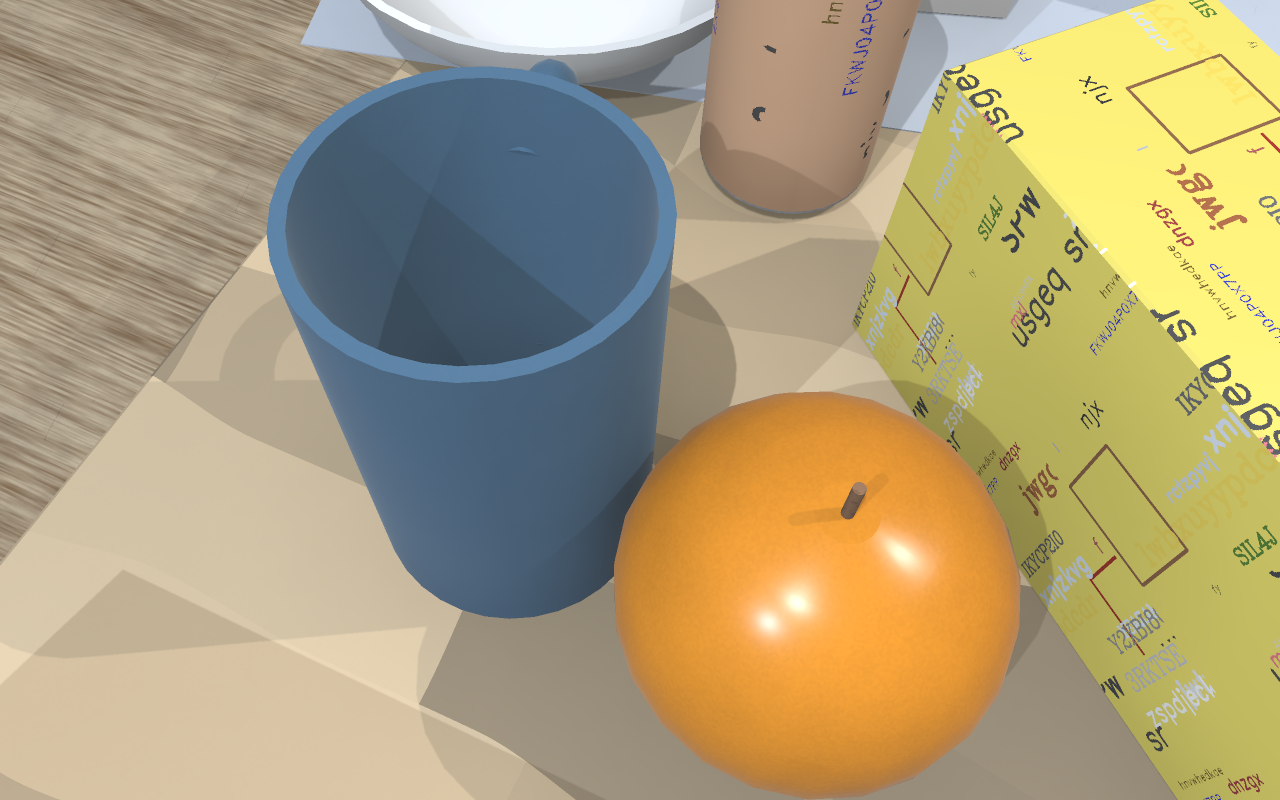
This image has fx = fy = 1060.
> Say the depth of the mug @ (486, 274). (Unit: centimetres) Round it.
25 centimeters
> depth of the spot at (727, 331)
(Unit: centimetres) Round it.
30 centimeters
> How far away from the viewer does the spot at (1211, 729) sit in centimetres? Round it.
22 centimeters
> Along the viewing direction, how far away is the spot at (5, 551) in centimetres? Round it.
112 centimeters
